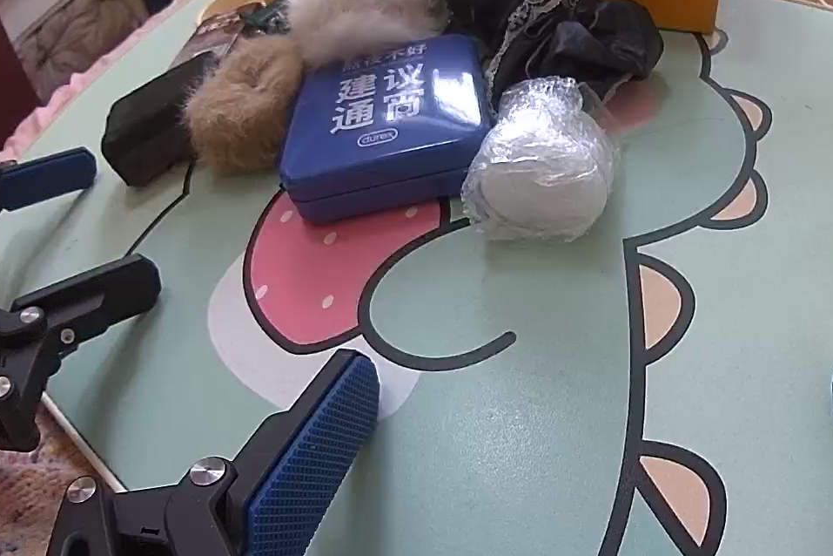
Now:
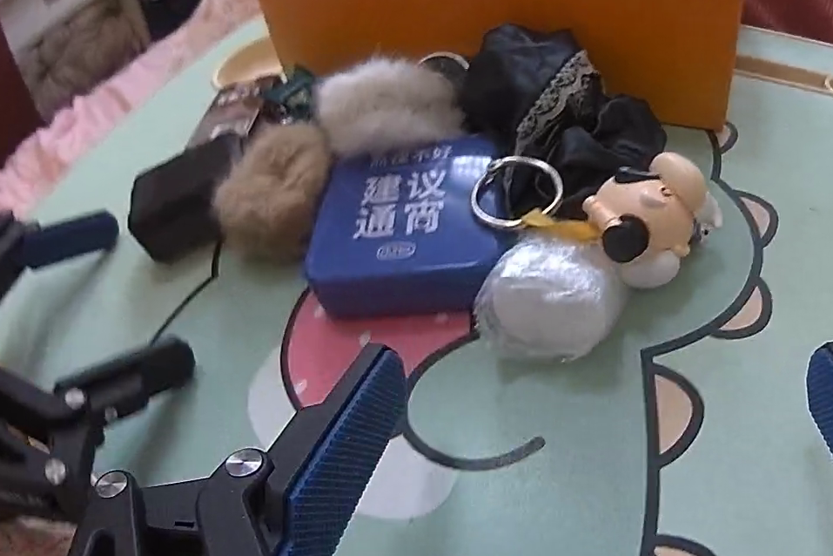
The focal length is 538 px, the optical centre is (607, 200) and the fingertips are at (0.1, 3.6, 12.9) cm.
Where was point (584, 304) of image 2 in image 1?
[581, 185]
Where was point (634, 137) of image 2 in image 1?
[630, 39]
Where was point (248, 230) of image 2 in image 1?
[218, 138]
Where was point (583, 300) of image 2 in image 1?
[580, 181]
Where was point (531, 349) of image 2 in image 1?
[524, 229]
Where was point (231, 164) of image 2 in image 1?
[205, 77]
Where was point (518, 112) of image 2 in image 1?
[510, 3]
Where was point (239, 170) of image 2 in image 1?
[212, 80]
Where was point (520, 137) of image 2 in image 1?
[511, 28]
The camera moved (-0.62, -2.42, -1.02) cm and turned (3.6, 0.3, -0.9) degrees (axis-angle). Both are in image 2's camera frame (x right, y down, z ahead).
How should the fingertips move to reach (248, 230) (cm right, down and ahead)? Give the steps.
Same point in image 1: (218, 138)
Lens distortion: too large to triangulate
Depth ≈ 15.6 cm
Right of the camera ≈ -12.4 cm
Down from the camera ≈ 1.1 cm
Offset = (right, down, depth) - fingertips = (-12.4, 1.1, 15.6) - (0.1, 3.6, 12.9) = (-12.5, -2.5, 2.7) cm
Is that point where the fingertips would close? no
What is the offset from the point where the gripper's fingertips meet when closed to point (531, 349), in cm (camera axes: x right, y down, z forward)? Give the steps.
Same point in image 1: (524, 229)
Lens distortion: small
Corrected for the turn = (524, 229) rotated by (-3.6, -0.3, 0.9) degrees = (520, 262)
Parallax in y = 262 - 349 = -87 px
Pixels from centre = 262 - 200 = 62 px
Depth = (focal length · move down - pixels from centre · move ahead) / parallax = (538 · (-2.42) - 62 · (-1.02)) / (-87) = (-1301.96 - (-63.24)) / (-87) = -1238.72 / (-87) = 14.2 cm
Right of the camera ≈ -2.1 cm
Down from the camera ≈ 4.1 cm
Offset = (right, down, depth) - fingertips = (-2.1, 4.1, 14.2) - (0.1, 3.6, 12.9) = (-2.2, 0.5, 1.3) cm
Is that point where the fingertips would close? maybe
